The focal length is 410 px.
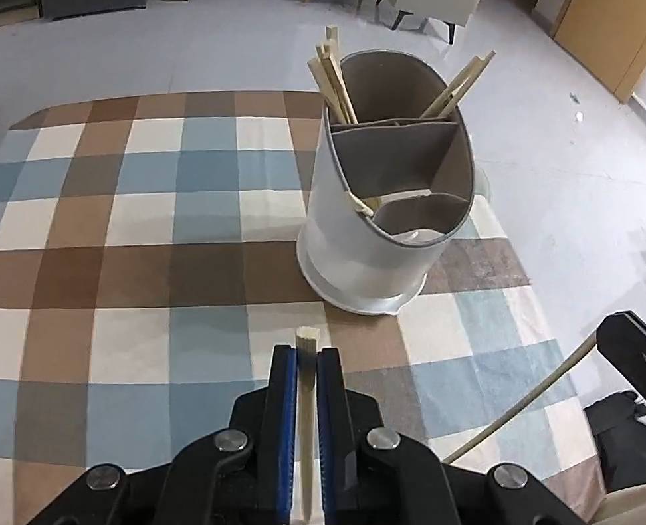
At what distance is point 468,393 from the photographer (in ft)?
1.024

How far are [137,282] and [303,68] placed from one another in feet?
3.687

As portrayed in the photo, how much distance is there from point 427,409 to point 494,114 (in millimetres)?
1316

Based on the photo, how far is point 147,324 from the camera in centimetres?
29.3

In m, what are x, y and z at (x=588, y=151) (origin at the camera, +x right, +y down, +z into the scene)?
(1.081, -0.445, 1.364)

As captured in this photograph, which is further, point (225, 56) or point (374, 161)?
point (225, 56)

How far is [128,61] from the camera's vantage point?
111.1 cm

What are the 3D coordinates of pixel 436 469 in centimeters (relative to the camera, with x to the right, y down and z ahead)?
(2.2, 3.9, 6.8)

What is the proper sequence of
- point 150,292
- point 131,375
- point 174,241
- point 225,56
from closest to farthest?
point 131,375 → point 150,292 → point 174,241 → point 225,56

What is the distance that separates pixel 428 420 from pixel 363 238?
0.153m

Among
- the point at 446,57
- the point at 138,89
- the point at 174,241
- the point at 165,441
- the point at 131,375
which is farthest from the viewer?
the point at 446,57

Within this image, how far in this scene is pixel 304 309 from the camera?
32.9 centimetres

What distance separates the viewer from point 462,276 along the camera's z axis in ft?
1.258

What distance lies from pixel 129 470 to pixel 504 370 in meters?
0.312

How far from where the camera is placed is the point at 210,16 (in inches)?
54.52

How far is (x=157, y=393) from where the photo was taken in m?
0.264

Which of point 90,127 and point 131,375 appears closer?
point 131,375

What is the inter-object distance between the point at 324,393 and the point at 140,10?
1820mm

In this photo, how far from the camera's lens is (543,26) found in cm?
248.9

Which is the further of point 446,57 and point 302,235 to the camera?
point 446,57

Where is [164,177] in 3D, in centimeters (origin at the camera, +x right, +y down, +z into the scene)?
(-15.8, -8.5, 38.3)

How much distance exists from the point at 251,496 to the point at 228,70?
50.66 inches

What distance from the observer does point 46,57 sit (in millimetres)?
1071
